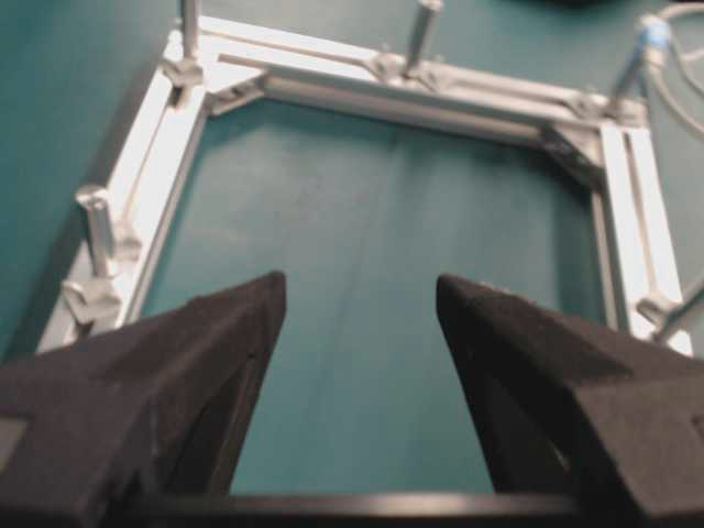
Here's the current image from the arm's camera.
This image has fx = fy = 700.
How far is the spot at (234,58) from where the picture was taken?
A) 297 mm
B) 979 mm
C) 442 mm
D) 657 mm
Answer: C
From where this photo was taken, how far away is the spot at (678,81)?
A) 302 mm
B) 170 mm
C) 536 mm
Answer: C
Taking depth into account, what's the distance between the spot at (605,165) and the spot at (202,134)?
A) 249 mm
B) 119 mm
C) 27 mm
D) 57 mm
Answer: A
